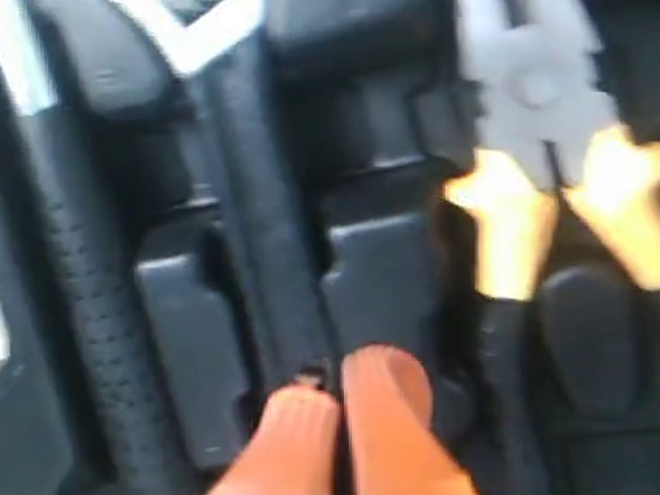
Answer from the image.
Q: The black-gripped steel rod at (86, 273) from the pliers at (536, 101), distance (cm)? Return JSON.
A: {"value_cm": 10.6}
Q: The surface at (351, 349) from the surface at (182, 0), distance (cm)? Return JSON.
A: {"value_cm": 8.1}
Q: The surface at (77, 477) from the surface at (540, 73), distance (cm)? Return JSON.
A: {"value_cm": 14.2}
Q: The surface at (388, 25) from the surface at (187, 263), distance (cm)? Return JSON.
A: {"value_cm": 6.8}
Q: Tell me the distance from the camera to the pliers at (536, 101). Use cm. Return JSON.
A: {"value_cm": 15.0}
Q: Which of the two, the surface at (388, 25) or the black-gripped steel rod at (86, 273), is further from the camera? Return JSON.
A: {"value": "black-gripped steel rod at (86, 273)"}
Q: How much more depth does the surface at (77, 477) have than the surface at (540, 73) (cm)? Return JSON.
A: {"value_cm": 4.1}
